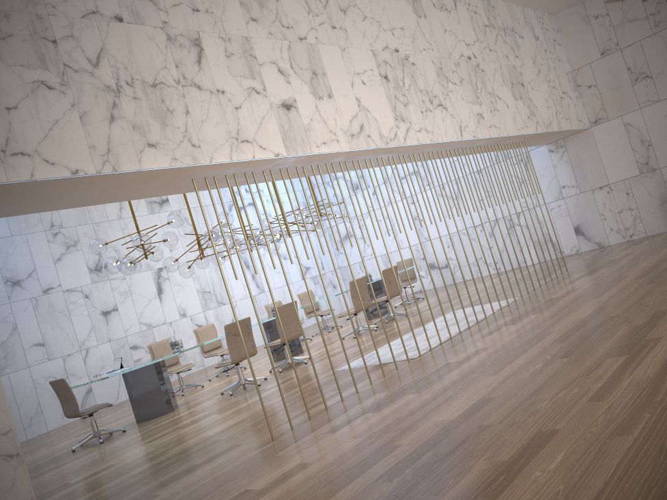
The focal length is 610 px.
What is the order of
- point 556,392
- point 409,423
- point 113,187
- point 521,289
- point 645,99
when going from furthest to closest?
point 645,99 → point 521,289 → point 113,187 → point 409,423 → point 556,392

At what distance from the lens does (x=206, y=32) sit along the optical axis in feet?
18.4

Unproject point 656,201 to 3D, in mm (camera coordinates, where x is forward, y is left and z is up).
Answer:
(12067, -6471, 971)

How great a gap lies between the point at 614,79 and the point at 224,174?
376 inches

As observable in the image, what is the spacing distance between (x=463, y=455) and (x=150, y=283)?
11.0 m

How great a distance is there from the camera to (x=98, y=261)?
1279 centimetres

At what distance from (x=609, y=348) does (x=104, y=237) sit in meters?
10.9

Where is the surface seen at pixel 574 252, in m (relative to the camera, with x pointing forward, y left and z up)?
(13.33, -5.33, -0.05)

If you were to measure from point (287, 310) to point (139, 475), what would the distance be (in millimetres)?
4212

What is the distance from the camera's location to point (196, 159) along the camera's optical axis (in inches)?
204

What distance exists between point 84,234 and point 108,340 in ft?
7.49

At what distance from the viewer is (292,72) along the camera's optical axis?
6340 mm

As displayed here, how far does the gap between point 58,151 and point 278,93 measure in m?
2.43

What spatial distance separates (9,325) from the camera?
11.3m

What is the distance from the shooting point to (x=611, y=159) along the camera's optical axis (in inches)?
491

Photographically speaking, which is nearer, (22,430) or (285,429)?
(285,429)

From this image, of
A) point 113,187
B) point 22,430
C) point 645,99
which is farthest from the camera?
point 645,99

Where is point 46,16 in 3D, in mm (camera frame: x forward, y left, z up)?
(4530, 2138, 1747)

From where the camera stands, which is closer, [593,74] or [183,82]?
[183,82]

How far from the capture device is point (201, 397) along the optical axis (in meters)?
9.51

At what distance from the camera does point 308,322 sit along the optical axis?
16585mm

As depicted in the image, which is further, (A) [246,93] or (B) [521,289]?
(B) [521,289]

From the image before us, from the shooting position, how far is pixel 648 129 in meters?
11.9
